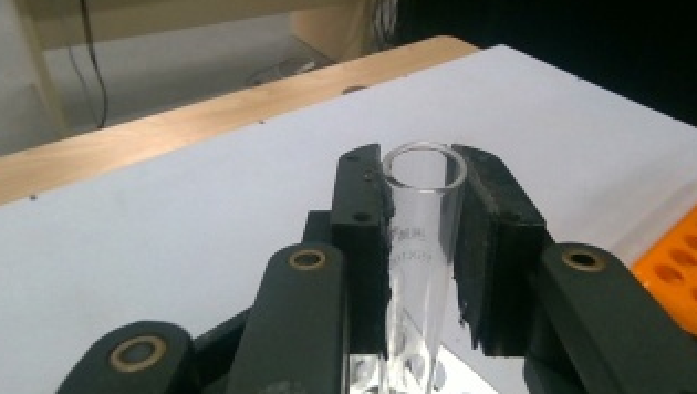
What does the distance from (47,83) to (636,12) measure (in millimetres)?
1610

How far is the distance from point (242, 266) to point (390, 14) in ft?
5.07

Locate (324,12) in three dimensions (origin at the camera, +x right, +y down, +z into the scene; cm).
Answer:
(-10.7, -82.4, 210.6)

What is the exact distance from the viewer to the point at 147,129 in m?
0.48

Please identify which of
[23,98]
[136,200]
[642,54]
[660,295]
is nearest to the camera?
[660,295]

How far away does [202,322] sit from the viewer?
0.29m

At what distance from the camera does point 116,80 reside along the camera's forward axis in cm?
188.4

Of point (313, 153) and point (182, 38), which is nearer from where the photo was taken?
point (313, 153)

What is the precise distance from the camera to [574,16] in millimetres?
1215

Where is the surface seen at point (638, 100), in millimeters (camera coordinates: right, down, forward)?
(711, -236, 1136)

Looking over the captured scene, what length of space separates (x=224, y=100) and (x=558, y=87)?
0.40 metres

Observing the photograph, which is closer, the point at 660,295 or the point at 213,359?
the point at 213,359

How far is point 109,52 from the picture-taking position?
2.08m

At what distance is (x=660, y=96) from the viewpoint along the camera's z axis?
3.569ft

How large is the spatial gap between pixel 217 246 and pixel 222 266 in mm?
20

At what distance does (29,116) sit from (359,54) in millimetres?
1242

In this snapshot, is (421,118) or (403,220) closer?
(403,220)

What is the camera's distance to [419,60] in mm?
659

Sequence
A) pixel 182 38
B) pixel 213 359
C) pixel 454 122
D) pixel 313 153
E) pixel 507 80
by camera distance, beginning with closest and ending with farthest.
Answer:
pixel 213 359, pixel 313 153, pixel 454 122, pixel 507 80, pixel 182 38

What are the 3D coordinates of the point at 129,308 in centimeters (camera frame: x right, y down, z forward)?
(-13.3, 6.8, 29.8)

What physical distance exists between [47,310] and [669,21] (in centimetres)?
125.1

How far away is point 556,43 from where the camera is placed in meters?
1.28

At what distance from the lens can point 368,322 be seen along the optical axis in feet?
0.28
